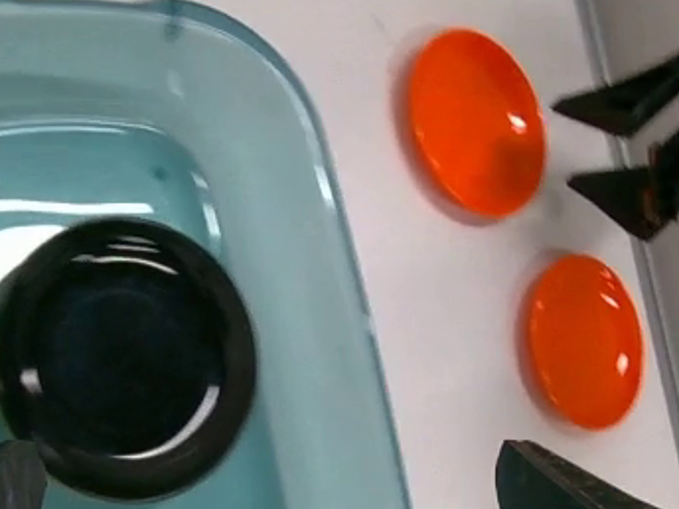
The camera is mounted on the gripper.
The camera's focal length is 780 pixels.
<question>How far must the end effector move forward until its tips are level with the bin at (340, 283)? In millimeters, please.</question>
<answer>232 millimeters or so.</answer>
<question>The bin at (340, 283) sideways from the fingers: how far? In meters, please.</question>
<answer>Estimate: 0.032 meters to the right.</answer>
